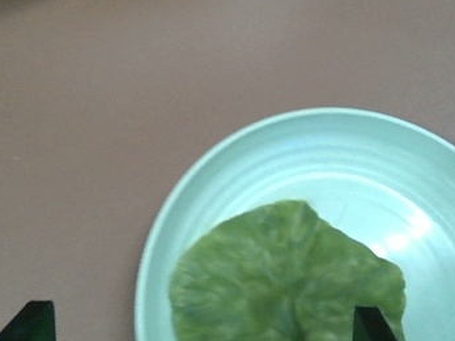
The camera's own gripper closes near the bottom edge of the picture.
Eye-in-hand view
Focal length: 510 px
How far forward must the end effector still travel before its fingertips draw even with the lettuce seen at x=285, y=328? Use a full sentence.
Depth-wise, along the approach, the lettuce seen at x=285, y=328 lies in front of the fingers by 7.0 centimeters.

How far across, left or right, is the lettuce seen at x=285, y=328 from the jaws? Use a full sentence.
Laterally, the lettuce seen at x=285, y=328 lies away from the gripper tips by 3.3 centimeters to the right.

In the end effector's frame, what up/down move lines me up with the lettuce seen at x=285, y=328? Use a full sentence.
The gripper's vertical error to the lettuce seen at x=285, y=328, expressed in its own frame, is 3.3 centimeters down.

